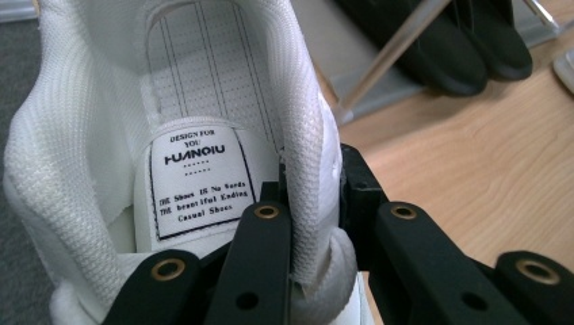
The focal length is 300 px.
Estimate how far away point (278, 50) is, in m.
0.09
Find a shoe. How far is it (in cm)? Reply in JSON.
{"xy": [172, 104], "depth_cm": 15.5}
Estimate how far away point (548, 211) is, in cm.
30.7
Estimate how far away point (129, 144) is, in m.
0.13
